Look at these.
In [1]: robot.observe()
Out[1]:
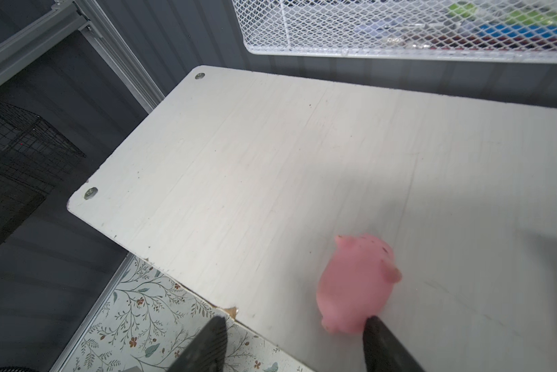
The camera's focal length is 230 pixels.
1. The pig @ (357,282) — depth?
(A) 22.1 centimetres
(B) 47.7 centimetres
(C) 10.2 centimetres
C
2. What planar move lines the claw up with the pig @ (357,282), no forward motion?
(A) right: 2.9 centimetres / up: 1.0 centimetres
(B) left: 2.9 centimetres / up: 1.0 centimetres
A
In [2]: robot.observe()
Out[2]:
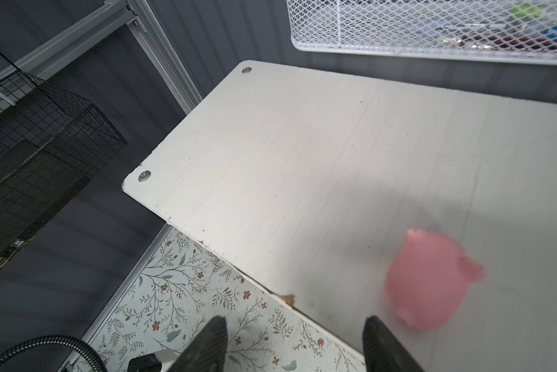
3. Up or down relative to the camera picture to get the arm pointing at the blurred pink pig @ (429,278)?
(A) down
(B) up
B
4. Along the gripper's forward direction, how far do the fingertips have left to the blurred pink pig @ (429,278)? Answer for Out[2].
1.2 centimetres.
